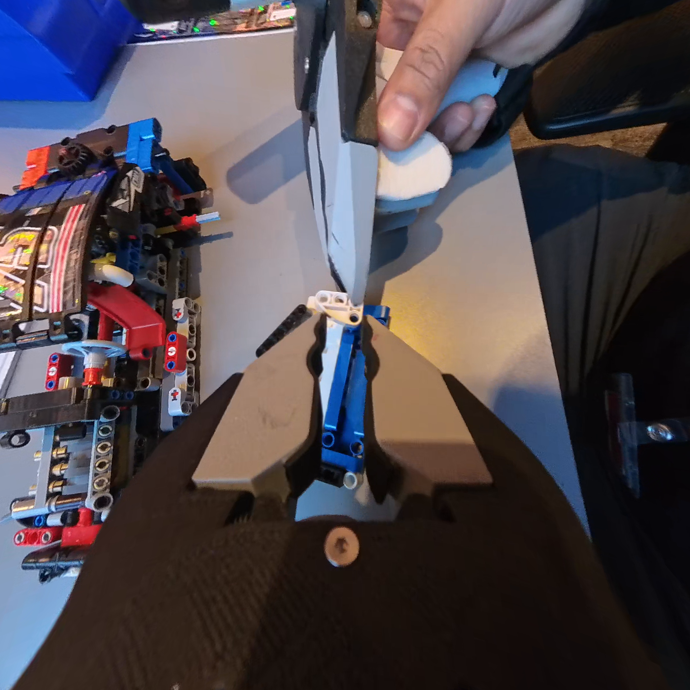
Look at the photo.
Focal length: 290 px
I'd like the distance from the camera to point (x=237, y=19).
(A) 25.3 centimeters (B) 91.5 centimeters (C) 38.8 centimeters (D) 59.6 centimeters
(A) 25.3 centimeters
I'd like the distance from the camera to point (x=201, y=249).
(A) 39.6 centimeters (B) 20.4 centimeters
(B) 20.4 centimeters
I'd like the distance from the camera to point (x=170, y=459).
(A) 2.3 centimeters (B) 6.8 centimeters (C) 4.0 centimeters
(B) 6.8 centimeters
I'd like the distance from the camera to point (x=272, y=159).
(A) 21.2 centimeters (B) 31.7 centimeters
(A) 21.2 centimeters
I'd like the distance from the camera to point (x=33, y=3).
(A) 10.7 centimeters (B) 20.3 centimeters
(B) 20.3 centimeters
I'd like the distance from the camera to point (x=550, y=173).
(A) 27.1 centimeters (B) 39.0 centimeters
(A) 27.1 centimeters
